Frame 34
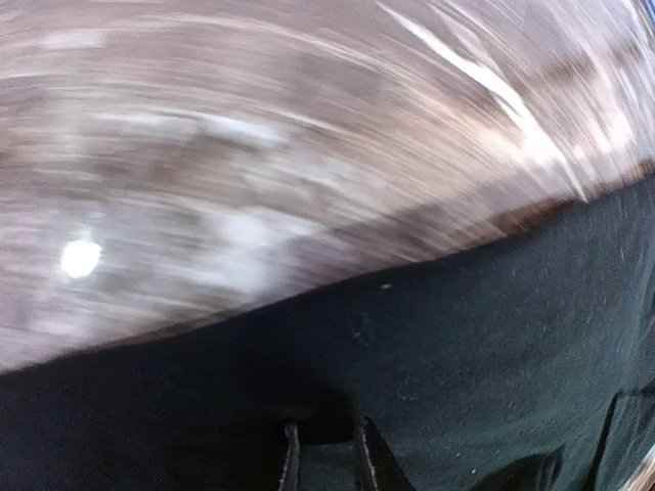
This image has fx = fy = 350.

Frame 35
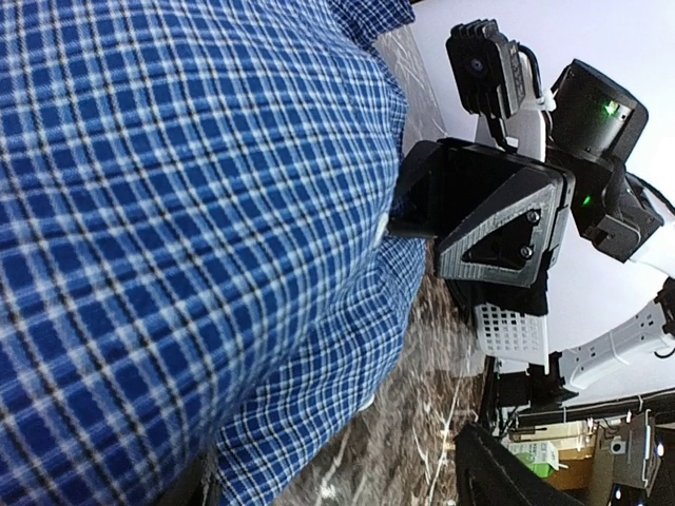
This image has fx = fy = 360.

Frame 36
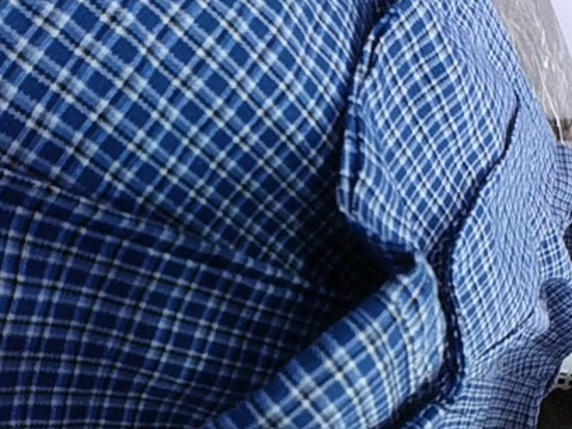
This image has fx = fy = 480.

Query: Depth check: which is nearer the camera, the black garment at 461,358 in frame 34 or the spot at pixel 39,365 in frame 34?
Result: The closer one is the spot at pixel 39,365 in frame 34.
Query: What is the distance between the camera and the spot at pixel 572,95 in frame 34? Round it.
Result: I'd say 0.13 metres.
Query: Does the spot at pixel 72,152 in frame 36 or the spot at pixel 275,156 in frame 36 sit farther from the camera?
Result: The more distant is the spot at pixel 275,156 in frame 36.
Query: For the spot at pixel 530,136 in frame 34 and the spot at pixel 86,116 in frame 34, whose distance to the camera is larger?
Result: Farther: the spot at pixel 530,136 in frame 34
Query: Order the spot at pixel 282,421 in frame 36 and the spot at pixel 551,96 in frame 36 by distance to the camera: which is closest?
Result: The spot at pixel 282,421 in frame 36 is closer.
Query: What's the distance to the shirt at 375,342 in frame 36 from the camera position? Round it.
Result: That's 0.11 metres.
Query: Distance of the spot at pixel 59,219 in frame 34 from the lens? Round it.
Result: Maybe 0.07 metres.
